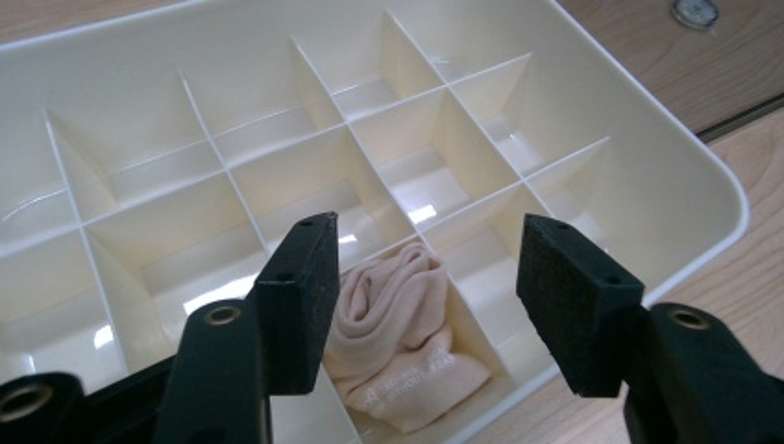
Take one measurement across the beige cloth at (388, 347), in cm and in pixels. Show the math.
Actual size ≈ 4.9 cm
Edge pixels: (330, 372), (444, 323)
Size in the image = √((444 − 330)² + (372 − 323)²) = 124 px
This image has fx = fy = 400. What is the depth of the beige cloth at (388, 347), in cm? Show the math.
Depth = focal length × actual size / size in the image = 400 × 4.9 / 124 = 15.8 cm
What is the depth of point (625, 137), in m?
0.191
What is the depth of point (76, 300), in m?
0.184
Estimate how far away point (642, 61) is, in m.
0.301
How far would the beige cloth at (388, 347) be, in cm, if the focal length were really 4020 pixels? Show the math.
Depth = focal length × actual size / size in the image = 4020 × 4.9 / 124 = 158.9 cm
